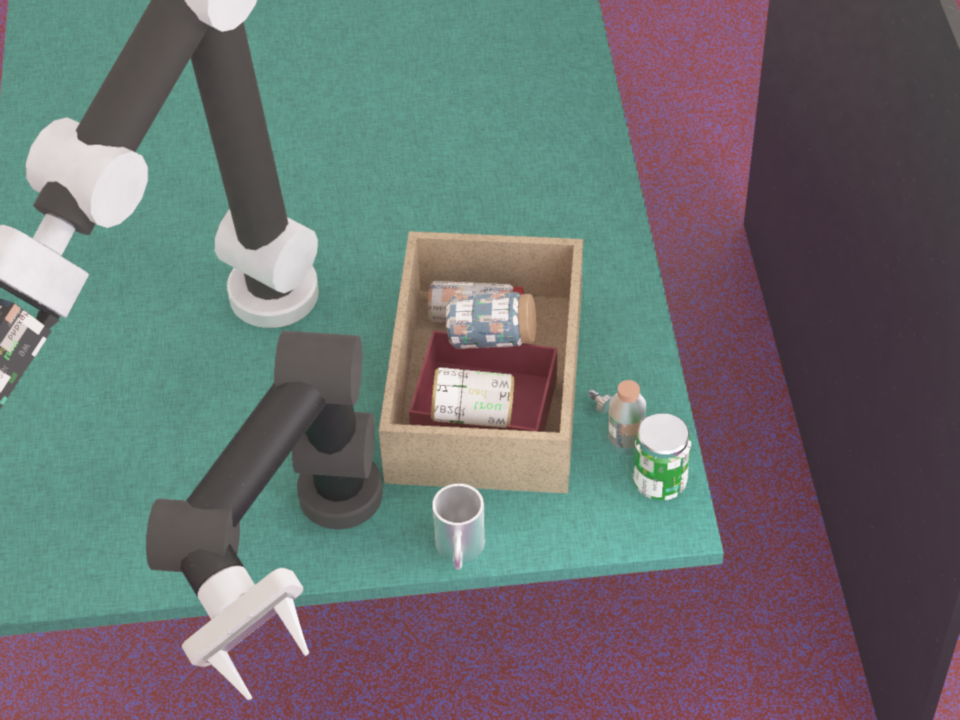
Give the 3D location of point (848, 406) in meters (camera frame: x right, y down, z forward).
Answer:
(0.635, 0.080, 3.320)

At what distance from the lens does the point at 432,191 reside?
10.185 feet

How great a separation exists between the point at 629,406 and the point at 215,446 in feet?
1.970

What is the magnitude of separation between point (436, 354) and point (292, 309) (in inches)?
9.23

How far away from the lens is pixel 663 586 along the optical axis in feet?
11.537

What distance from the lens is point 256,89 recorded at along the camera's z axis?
260.9 cm

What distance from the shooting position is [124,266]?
3013 mm

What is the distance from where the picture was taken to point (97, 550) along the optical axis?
8.741 ft

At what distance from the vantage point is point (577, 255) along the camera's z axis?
2.840 metres

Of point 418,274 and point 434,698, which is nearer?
point 418,274

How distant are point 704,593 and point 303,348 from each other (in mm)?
1325

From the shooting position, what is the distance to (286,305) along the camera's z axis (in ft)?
9.529

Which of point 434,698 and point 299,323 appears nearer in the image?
point 299,323

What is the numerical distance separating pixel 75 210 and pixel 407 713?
128.7cm

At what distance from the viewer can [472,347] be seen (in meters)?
2.788

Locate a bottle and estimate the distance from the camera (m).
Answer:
(625, 417), 2.687 m

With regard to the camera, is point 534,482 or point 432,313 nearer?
point 534,482

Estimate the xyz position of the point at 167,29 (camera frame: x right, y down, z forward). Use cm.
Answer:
(-39.3, -41.6, 242.2)
